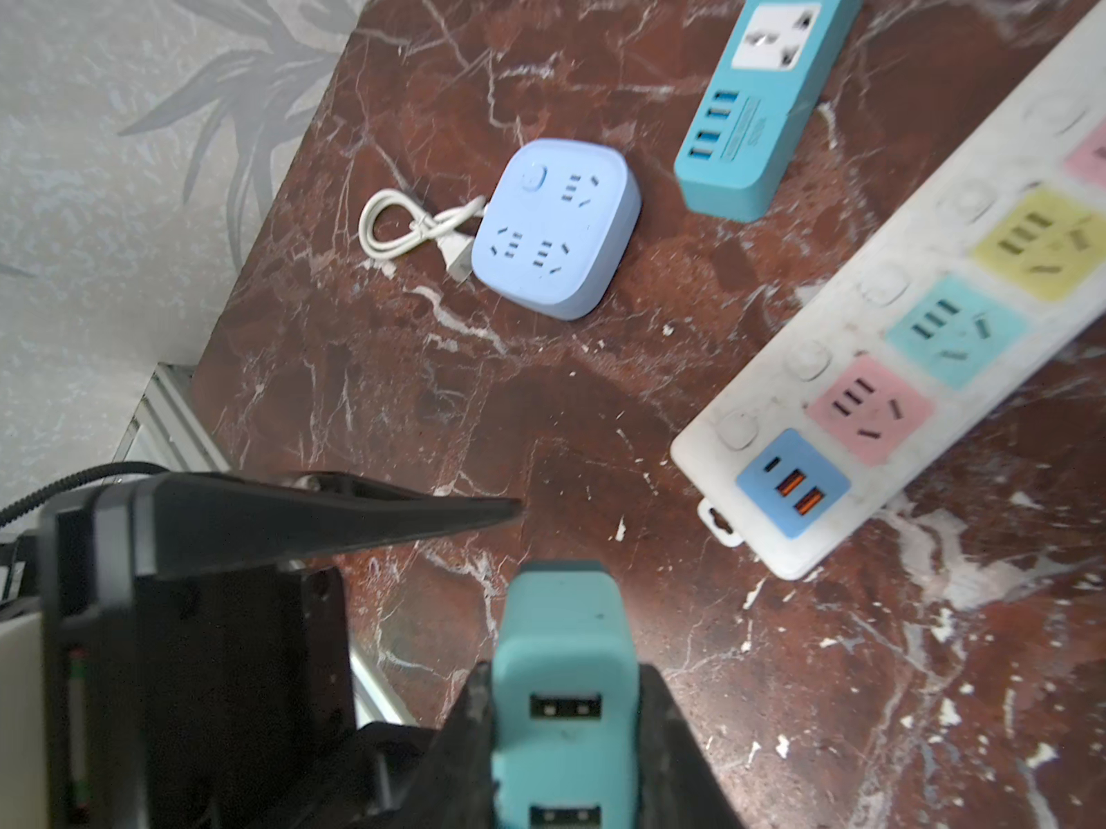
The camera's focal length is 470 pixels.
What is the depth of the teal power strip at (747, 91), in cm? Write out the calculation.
True span ~ 5.5 cm
Opposite edges: (713, 76), (807, 119)
Span in the image = sqrt((807 - 713)**2 + (119 - 76)**2) = 103 px
Depth = focal length * true span / span in the image = 470 * 5.5 / 103 = 25.1 cm
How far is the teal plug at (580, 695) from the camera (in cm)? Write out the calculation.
True span ~ 2.4 cm
Opposite edges: (493, 695), (639, 695)
Span in the image = 639 - 493 = 146 px
Depth = focal length * true span / span in the image = 470 * 2.4 / 146 = 7.7 cm
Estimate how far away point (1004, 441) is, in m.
0.199
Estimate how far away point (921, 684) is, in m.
0.198
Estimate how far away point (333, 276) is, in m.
0.445
